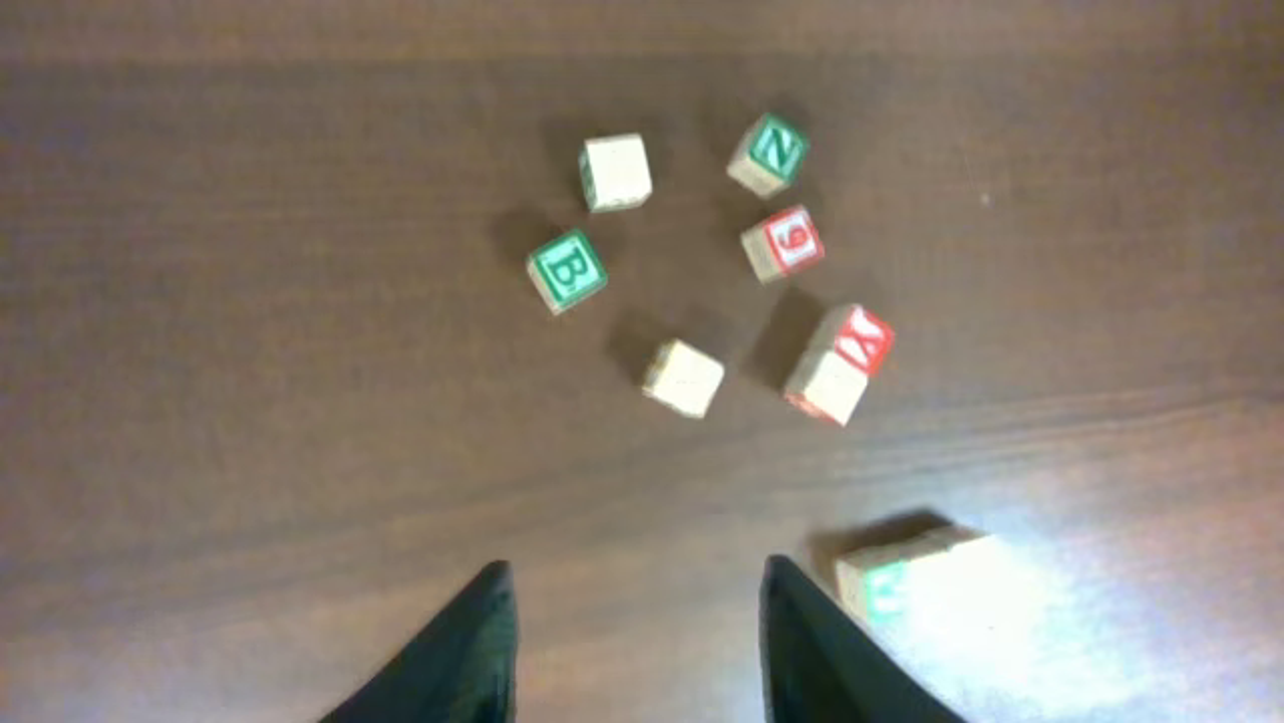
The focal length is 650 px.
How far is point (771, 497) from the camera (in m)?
0.389
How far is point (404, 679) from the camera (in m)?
0.062
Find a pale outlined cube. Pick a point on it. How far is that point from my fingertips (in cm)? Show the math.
Where the fingertips would meet: pixel (638, 592), depth ≈ 9.5 cm
Pale outlined cube: pixel (612, 167), depth ≈ 34.2 cm
Forward = object depth − fingertip depth = 34.2 − 9.5 = 24.7 cm
Right of the fingertips ≈ -1.6 cm
Down from the fingertips ≈ -13.6 cm
Total distance = √(forward² + right² + down²) = √(24.7² + (-1.6)² + (-13.6)²) = 28.2 cm
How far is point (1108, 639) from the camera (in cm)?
44.8
